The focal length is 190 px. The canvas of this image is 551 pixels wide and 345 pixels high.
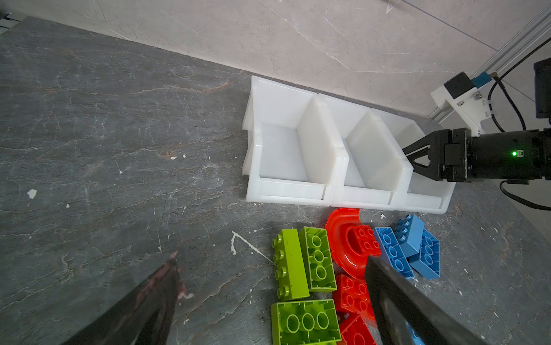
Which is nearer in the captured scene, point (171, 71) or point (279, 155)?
point (279, 155)

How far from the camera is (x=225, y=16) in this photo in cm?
41.4

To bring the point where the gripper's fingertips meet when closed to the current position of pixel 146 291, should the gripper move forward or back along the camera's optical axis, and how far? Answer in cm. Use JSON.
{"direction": "back", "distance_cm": 2.3}

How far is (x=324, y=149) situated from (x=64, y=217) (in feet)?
1.00

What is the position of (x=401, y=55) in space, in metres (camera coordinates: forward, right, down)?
(0.542, 0.356, -0.287)

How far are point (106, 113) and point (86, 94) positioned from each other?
47mm

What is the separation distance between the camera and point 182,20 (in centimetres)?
40.5

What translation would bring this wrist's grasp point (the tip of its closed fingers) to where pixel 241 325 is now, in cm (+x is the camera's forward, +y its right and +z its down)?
(9.0, -3.1, 9.2)

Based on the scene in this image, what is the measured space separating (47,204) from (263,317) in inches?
9.41

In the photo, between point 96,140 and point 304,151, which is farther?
point 304,151

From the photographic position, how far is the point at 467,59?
0.59m

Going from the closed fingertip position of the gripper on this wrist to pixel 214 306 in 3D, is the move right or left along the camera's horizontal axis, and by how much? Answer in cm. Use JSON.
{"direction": "left", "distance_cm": 5.8}

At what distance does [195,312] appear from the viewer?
7.02 inches

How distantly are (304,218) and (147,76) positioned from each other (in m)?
0.35

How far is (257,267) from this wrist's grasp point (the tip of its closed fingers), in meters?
0.14

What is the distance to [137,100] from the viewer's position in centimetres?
30.3

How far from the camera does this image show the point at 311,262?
0.23 m

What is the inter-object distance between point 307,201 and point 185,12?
0.43 m

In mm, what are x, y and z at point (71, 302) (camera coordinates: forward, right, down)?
(158, -167, 106)

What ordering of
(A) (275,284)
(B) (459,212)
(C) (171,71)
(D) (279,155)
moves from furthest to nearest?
(B) (459,212)
(C) (171,71)
(D) (279,155)
(A) (275,284)

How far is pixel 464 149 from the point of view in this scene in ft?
0.83

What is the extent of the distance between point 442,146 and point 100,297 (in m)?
0.42

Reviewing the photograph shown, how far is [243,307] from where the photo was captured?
0.19 m

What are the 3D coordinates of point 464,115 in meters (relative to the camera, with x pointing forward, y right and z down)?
(0.268, 0.264, -0.064)

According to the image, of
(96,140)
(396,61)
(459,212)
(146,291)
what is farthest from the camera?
(396,61)

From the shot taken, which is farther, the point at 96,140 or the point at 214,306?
the point at 96,140

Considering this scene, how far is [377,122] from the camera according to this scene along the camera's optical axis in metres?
0.35
